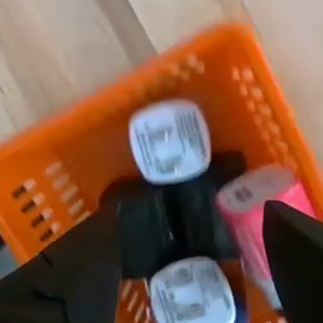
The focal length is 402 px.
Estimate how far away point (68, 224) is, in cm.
18.3
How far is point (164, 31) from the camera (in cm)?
18.4
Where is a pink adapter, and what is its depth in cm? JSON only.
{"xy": [254, 199], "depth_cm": 14.5}
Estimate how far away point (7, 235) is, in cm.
15.0
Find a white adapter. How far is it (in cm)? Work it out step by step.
Position in the image: (170, 140)
Edge pixels: (160, 101), (180, 182)
Apparent span = √((180 − 160)² + (182 − 101)²) = 83 px
Physical span ≈ 3.2 cm
Distance = focal length × physical span ÷ apparent span = 402 × 3.2 ÷ 83 = 15.5 cm
